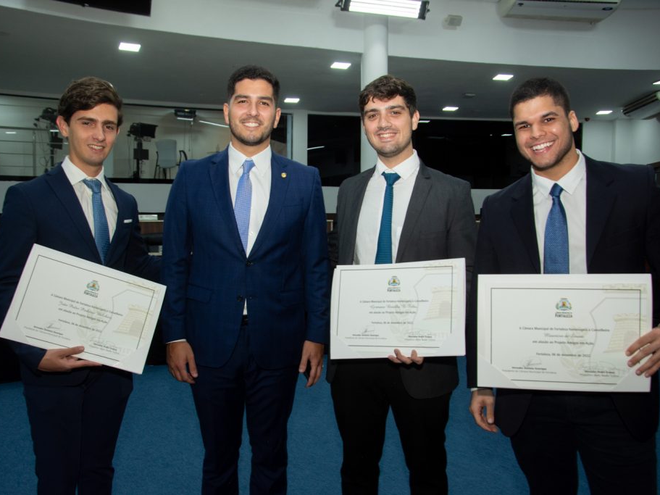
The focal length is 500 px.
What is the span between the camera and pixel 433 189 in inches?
66.7

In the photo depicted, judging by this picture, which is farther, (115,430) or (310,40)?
(310,40)

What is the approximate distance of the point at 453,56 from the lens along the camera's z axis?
21.3 ft

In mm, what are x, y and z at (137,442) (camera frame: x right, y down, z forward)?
(-1103, 1116, 2875)

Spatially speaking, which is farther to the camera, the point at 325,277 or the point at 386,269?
the point at 325,277

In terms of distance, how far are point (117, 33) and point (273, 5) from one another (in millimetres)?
1787

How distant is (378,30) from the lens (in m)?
5.78

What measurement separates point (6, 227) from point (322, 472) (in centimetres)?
185

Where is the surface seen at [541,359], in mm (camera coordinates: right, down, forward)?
(525, 277, 1252)

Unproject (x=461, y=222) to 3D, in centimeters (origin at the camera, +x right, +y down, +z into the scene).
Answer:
(44, -8, 167)

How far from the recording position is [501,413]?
140 cm

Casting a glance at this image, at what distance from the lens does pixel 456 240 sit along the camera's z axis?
1.67 metres

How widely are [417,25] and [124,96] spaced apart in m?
5.42

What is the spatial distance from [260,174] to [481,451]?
2.05 m

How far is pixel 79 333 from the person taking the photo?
4.69 ft

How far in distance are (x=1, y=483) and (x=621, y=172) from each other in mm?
2891

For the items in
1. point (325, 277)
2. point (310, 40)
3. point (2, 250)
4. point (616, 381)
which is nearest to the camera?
point (616, 381)

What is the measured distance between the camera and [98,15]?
5222mm

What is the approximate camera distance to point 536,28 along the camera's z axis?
665cm

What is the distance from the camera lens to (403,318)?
149cm

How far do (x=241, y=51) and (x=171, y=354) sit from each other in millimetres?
5359

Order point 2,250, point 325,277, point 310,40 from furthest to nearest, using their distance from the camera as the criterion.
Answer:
point 310,40, point 325,277, point 2,250

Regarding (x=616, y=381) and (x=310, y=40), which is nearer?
(x=616, y=381)
